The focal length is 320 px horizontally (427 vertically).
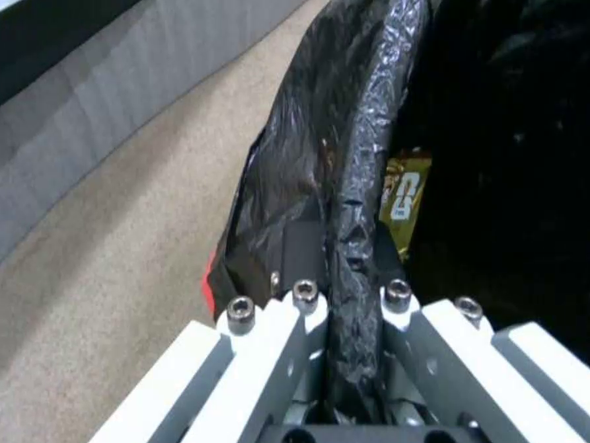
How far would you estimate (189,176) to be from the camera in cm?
57.8

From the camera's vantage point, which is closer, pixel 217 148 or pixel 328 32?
pixel 328 32

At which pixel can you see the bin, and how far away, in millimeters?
[506, 195], 212 millimeters

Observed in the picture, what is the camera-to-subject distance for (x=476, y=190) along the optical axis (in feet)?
0.723

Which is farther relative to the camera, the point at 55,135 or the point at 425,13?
the point at 55,135

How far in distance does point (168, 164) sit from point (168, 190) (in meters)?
0.048

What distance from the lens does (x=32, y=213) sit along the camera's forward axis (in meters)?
0.482

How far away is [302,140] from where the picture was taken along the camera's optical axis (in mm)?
133

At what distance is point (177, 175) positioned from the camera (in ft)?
1.886

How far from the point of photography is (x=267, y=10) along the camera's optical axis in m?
0.755

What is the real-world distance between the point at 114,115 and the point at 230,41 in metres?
0.278

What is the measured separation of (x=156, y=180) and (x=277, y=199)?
49.4 cm

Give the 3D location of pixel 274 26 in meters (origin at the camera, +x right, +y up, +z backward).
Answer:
(-0.051, 0.370, -0.807)

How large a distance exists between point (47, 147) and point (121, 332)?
0.752 ft

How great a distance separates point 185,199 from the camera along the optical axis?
1.818 feet

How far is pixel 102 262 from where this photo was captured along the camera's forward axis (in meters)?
0.486

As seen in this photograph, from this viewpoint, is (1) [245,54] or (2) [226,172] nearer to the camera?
(2) [226,172]

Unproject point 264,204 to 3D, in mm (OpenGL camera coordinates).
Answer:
(-13, 5, -137)
